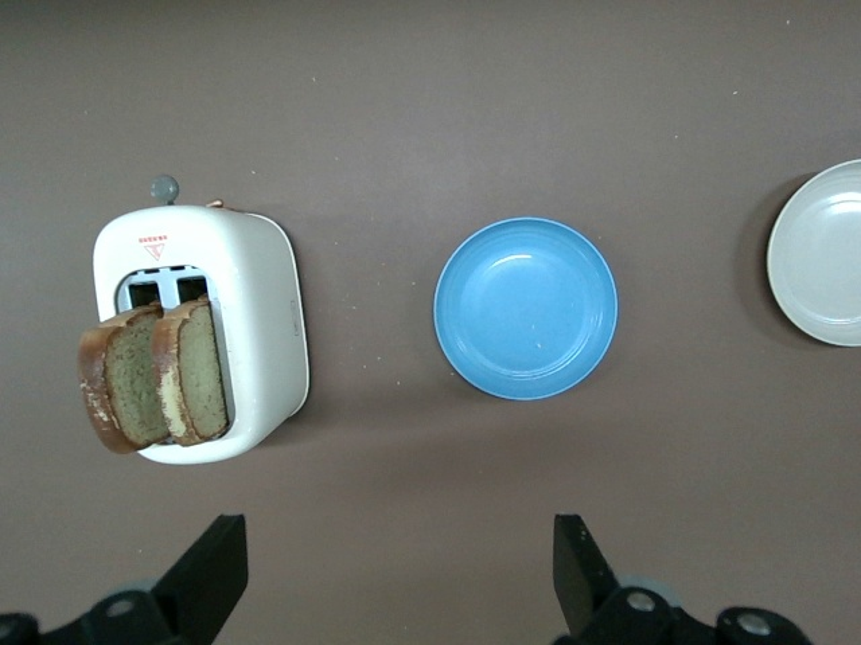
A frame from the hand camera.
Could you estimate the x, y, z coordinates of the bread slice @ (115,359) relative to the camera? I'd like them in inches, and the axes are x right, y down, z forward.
(-9.1, 0.9, 14.7)

